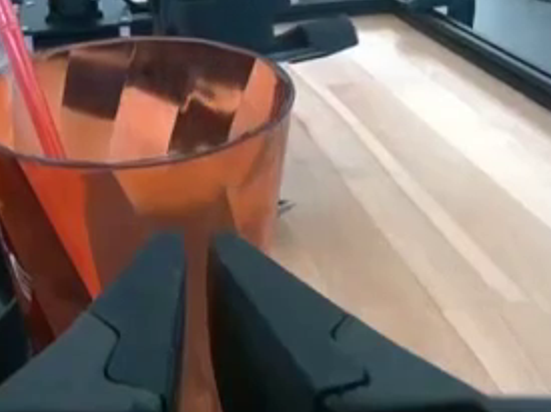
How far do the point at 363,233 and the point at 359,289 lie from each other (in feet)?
0.181

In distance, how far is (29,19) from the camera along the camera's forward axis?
68.2 cm

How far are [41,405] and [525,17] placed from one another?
3.958 meters

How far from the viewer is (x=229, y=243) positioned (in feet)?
0.330

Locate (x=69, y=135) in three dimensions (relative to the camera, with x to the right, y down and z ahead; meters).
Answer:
(-0.063, -0.022, 0.191)

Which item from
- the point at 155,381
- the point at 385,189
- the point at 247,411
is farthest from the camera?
the point at 385,189

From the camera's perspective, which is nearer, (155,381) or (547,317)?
(155,381)

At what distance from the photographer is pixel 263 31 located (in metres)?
0.359

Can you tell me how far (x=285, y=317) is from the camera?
0.076 meters

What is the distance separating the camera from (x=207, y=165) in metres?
0.135

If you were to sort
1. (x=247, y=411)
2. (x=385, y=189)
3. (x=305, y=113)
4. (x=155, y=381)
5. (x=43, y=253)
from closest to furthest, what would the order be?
(x=155, y=381) < (x=247, y=411) < (x=43, y=253) < (x=385, y=189) < (x=305, y=113)

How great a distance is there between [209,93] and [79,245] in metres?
0.073

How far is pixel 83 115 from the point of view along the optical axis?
19.2cm

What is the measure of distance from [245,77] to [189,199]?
0.058 meters

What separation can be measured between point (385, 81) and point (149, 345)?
0.601 m

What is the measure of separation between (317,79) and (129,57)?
463 millimetres

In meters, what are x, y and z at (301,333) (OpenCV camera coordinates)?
(0.002, 0.013, 0.072)

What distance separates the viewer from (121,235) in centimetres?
13.5

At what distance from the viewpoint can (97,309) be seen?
0.234 feet

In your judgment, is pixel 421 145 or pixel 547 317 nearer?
pixel 547 317

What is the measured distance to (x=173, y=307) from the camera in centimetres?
7.6

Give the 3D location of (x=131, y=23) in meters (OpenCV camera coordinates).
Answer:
(-0.157, -0.202, 0.691)

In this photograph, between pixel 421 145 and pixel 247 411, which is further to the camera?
pixel 421 145
